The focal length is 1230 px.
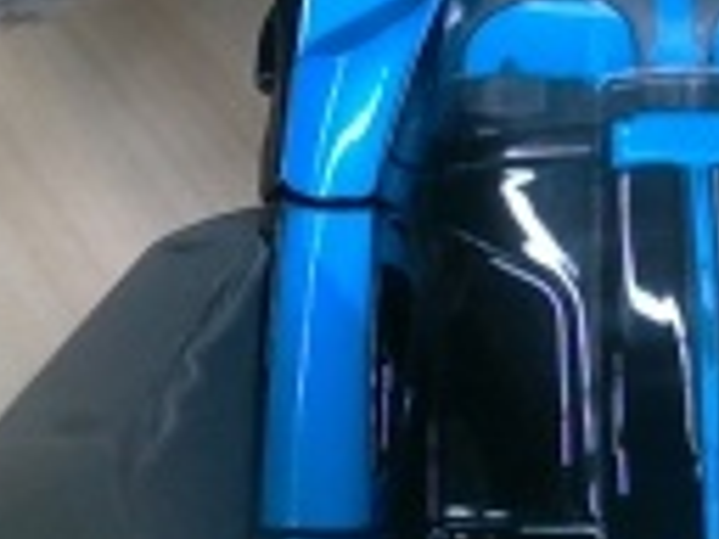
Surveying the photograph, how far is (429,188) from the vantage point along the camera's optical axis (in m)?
0.081

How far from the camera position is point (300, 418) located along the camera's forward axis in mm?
80

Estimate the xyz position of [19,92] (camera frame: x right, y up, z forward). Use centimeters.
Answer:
(-4.5, 2.4, 17.6)

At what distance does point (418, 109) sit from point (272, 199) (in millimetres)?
12

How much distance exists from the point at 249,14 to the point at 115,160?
2.7cm

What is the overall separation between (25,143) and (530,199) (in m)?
0.110

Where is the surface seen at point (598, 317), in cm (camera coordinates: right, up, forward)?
(1.5, -0.3, 7.3)

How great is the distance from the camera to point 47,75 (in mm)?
176

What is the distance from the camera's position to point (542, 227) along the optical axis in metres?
0.077

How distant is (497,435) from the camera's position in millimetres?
75

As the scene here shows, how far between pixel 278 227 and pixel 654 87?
27mm

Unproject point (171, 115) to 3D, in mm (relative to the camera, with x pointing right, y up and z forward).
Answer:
(-25, 21, 170)

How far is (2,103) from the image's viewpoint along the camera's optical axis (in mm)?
175

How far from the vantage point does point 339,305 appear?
0.081 m

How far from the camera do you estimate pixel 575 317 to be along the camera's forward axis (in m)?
0.074

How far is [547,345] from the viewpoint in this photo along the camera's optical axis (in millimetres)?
74

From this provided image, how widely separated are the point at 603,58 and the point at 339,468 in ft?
0.106

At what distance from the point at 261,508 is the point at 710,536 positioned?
0.093 ft
